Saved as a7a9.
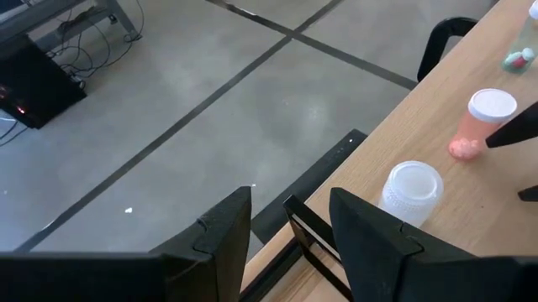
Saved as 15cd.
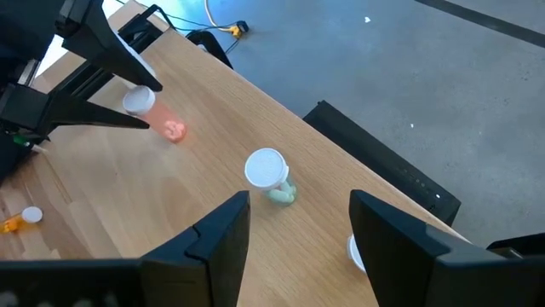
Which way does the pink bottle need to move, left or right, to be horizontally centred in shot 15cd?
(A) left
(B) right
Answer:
(B) right
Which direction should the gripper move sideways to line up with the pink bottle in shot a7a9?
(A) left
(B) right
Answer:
(B) right
